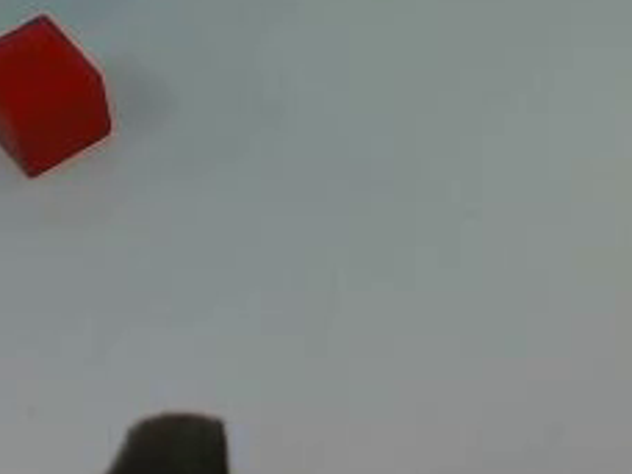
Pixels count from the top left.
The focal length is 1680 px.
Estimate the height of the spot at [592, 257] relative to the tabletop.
0.0 inches

